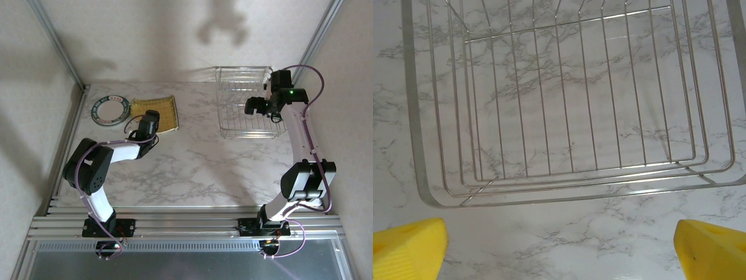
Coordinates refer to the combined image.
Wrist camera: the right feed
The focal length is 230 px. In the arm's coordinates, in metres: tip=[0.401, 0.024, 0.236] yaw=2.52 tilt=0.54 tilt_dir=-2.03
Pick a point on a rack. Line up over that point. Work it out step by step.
Rack: pixel (413, 146)
Spot straight below the gripper: (577, 184)
Offset right in the image ≈ -0.158 m
Offset up in the image ≈ 0.044 m
Image right, in the arm's axes = (cos(yaw), sin(yaw)) = (cos(2.52), sin(2.52)) = (-0.813, 0.582)
Image up, in the arm's axes = (-sin(yaw), cos(yaw)) = (-0.582, -0.813)
Move = offset right * image right + offset up * image up = -0.158 * (-0.813, 0.582) + 0.044 * (-0.582, -0.813) = (0.103, -0.128) m
New position = tip + move = (0.401, 0.024) + (0.103, -0.128) = (0.504, -0.104) m
Length of the move = sqrt(0.103^2 + (-0.128)^2) = 0.164 m
Lined up to begin with (within 0.02 m)? 0.164 >= 0.02, so no
